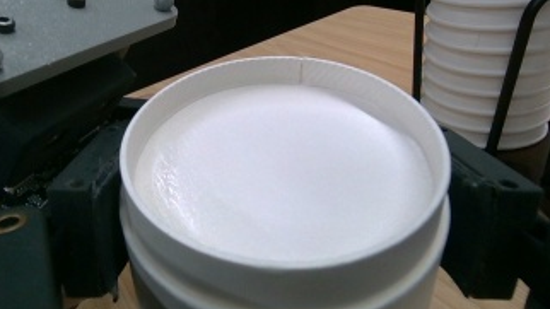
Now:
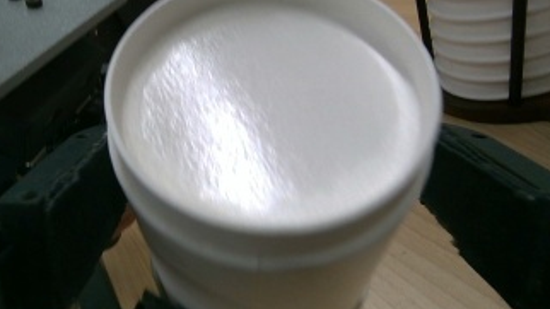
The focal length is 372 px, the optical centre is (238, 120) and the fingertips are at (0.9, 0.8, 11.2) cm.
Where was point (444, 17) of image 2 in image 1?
[439, 64]
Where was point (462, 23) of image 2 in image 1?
[455, 72]
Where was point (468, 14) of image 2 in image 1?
[463, 66]
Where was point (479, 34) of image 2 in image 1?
[469, 87]
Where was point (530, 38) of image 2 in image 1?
[516, 98]
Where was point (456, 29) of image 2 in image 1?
[448, 77]
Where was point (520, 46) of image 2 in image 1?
[505, 104]
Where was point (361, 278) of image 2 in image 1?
out of view
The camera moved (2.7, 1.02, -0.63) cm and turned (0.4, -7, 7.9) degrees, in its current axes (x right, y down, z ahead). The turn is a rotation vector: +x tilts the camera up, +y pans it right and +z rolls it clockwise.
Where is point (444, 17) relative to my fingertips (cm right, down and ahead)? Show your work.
Same point in image 1: (439, 64)
Lens distortion: small
Corrected for the turn = (439, 64) rotated by (-0.4, 7, -7.9) degrees = (491, 30)
Shift in x = 491 - 444 = 47 px
Pixels from centre = 491 - 238 = 253 px
Depth = (focal length · move right - pixels from centre · move ahead) / shift = (372 · 2.7 - 253 · (-0.63)) / 47 = (1004.4 - (-159.39)) / 47 = 1163.79 / 47 = 24.8 cm
Right of the camera = (x - centre x) · depth / focal length = (444 - 238) · 24.8 / 372 = 13.7 cm
Down from the camera = (y - centre y) · depth / focal length = (17 - 120) · 24.8 / 372 = -6.9 cm
Offset = (right, down, depth) - fingertips = (13.7, -6.9, 24.8) - (0.9, 0.8, 11.2) = (12.8, -7.7, 13.6) cm
Is that point where the fingertips would close? no
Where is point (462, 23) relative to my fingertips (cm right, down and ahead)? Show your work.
Same point in image 1: (455, 72)
Lens distortion: small
Corrected for the turn = (455, 72) rotated by (-0.4, 7, -7.9) degrees = (511, 36)
Shift in x = 511 - 462 = 49 px
Pixels from centre = 511 - 238 = 273 px
Depth = (focal length · move right - pixels from centre · move ahead) / shift = (372 · 2.7 - 273 · (-0.63)) / 49 = (1004.4 - (-171.99)) / 49 = 1176.39 / 49 = 24.0 cm
Right of the camera = (x - centre x) · depth / focal length = (462 - 238) · 24.0 / 372 = 14.5 cm
Down from the camera = (y - centre y) · depth / focal length = (23 - 120) · 24.0 / 372 = -6.3 cm
Offset = (right, down, depth) - fingertips = (14.5, -6.3, 24.0) - (0.9, 0.8, 11.2) = (13.6, -7.1, 12.8) cm
Is that point where the fingertips would close? no
